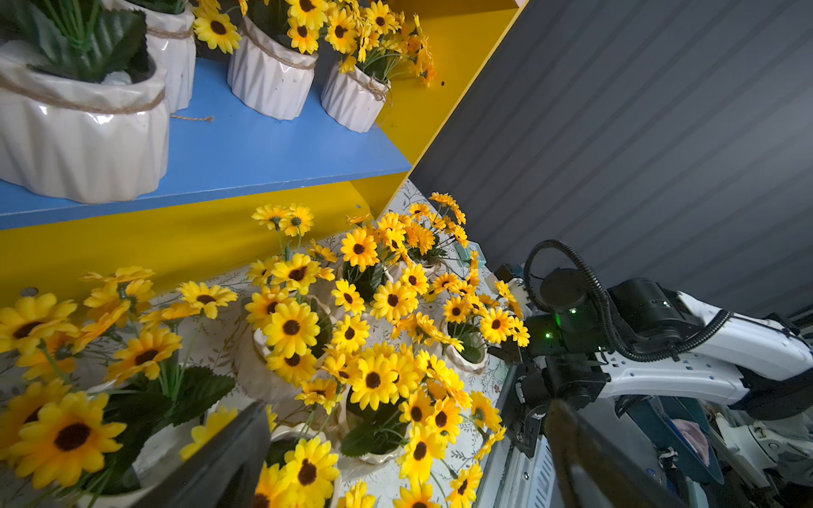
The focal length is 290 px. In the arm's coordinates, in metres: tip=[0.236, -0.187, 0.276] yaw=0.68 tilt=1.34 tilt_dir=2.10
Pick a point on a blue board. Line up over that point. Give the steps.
Blue board: at (244, 154)
Where the gripper would land: (288, 492)
Offset right in the image ≈ -0.129 m
Offset up in the image ≈ 0.251 m
Image right, in the arm's axes = (cos(yaw), sin(yaw)) = (cos(0.68), sin(0.68)) = (0.778, 0.629)
Image up, in the arm's axes = (-sin(yaw), cos(yaw)) = (-0.629, 0.778)
Move = offset right × image right + offset up × image up = -0.129 × (0.778, 0.629) + 0.251 × (-0.629, 0.778) = (-0.258, 0.114) m
Target = tip + move = (0.236, -0.187) + (-0.258, 0.114) = (-0.022, -0.073) m
Length of the move = √((-0.258)² + 0.114²) = 0.282 m
Lined up before moving (within 0.02 m)? 0.282 ≥ 0.02, so no
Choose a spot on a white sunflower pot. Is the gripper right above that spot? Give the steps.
White sunflower pot: at (269, 71)
Where the gripper would land: (288, 492)
Offset right in the image ≈ -0.146 m
Offset up in the image ≈ 0.335 m
Image right, in the arm's axes = (cos(yaw), sin(yaw)) = (cos(0.68), sin(0.68)) = (0.778, 0.629)
Image up, in the arm's axes = (-sin(yaw), cos(yaw)) = (-0.629, 0.778)
Move = offset right × image right + offset up × image up = -0.146 × (0.778, 0.629) + 0.335 × (-0.629, 0.778) = (-0.324, 0.169) m
Target = tip + move = (0.236, -0.187) + (-0.324, 0.169) = (-0.088, -0.018) m
Length of the move = √((-0.324)² + 0.169²) = 0.365 m
Lined up (within 0.02 m)? 0.365 ≥ 0.02, so no
